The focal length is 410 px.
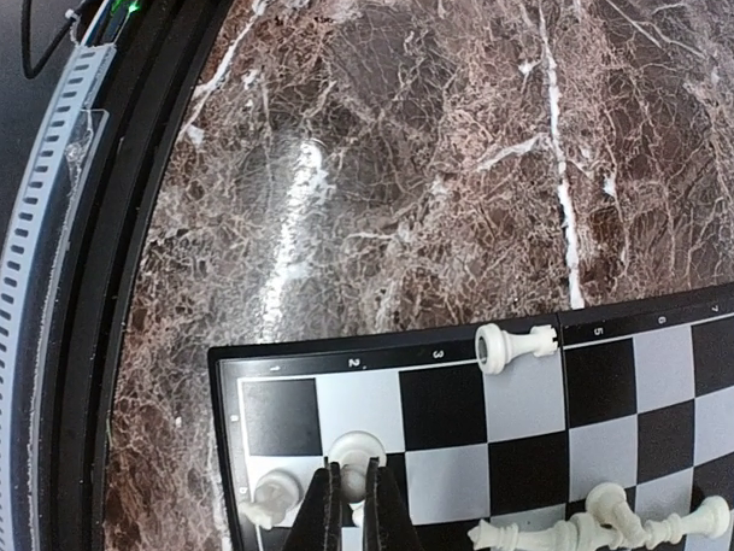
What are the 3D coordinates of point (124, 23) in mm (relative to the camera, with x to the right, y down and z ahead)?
(-168, -178, 218)

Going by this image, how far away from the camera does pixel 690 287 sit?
0.510 feet

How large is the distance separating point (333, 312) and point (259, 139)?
9.2cm

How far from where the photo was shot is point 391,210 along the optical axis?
17.7cm

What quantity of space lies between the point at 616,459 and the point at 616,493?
0.56 inches

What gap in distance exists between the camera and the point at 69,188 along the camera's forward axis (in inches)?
7.84

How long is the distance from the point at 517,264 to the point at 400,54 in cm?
11.8

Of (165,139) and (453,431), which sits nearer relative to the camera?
(453,431)

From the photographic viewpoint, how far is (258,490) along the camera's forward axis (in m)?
0.139

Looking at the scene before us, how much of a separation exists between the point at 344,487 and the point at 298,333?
0.092 metres

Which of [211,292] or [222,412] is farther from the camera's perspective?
[211,292]

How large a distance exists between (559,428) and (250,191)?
16.9cm

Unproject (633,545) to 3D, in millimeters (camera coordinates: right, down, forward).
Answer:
(107, 107, 117)

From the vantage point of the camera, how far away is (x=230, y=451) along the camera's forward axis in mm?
154

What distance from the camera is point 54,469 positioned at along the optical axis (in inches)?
7.06

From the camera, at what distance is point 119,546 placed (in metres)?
0.169

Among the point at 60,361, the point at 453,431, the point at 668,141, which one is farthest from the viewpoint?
the point at 60,361

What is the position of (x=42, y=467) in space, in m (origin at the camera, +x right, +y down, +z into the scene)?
(-0.197, 0.118, 0.179)

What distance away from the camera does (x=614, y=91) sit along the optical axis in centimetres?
17.3

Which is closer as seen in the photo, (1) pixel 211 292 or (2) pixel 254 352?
(2) pixel 254 352

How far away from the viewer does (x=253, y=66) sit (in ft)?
0.646

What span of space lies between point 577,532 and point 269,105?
233 millimetres

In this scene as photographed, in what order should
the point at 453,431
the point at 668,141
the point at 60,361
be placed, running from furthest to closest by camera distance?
the point at 60,361 → the point at 668,141 → the point at 453,431
